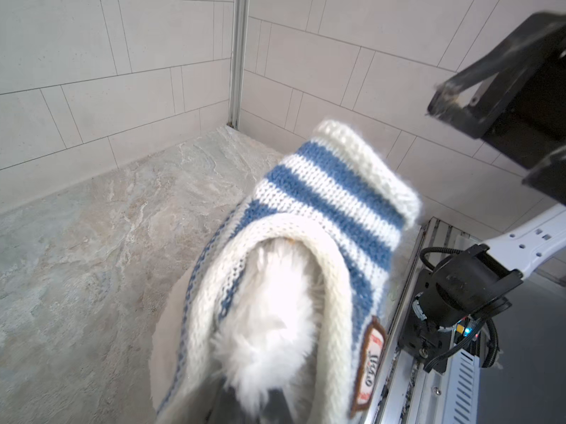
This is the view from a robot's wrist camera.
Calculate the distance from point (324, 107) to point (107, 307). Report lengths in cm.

about 71.9 centimetres

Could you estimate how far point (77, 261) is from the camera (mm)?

about 385 millimetres

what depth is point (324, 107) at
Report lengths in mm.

about 749 millimetres

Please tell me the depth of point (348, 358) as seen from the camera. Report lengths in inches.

about 3.3 inches

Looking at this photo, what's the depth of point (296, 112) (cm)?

about 80.1 centimetres

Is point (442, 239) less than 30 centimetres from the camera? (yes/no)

no

